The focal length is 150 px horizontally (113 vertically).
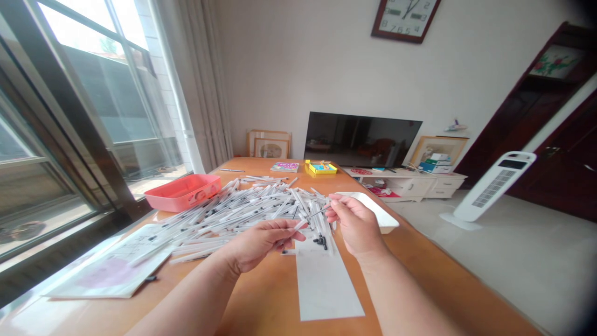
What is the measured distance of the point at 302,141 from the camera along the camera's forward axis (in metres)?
1.68

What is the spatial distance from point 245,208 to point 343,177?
24.69 inches

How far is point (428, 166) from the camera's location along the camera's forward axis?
2.15m

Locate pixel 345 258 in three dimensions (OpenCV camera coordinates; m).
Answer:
(0.102, 0.255, 0.334)

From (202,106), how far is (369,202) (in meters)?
1.23

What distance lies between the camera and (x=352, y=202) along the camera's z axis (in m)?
0.29

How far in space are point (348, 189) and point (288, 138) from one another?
4.230 ft

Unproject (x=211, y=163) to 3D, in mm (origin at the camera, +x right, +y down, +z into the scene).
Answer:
(-707, -91, 1191)

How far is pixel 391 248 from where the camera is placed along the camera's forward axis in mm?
368

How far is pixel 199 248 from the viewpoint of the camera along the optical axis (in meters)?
0.34

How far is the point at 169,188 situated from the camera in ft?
1.77

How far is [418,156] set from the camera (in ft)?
7.17

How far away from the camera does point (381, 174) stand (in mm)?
1820

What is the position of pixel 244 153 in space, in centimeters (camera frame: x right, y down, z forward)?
(-67.5, -30.6, 181.7)

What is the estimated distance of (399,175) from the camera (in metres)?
1.91
